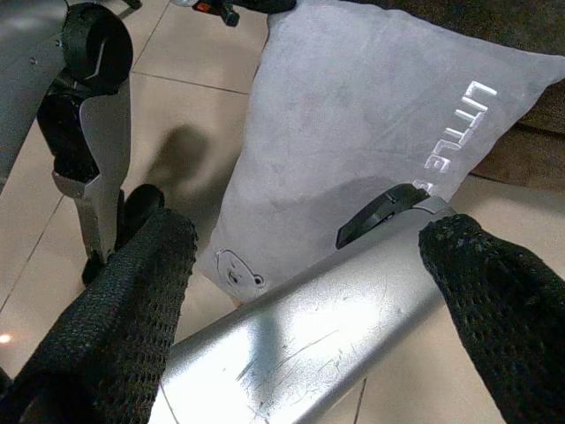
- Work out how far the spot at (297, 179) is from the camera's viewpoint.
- 339mm.
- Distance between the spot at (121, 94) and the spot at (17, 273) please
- 400mm.
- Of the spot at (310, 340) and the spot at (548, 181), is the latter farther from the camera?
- Yes.
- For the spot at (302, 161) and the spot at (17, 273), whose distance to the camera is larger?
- The spot at (17, 273).
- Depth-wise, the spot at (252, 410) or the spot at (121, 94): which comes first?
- The spot at (252, 410).
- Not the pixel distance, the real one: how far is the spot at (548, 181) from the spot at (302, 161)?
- 347mm.
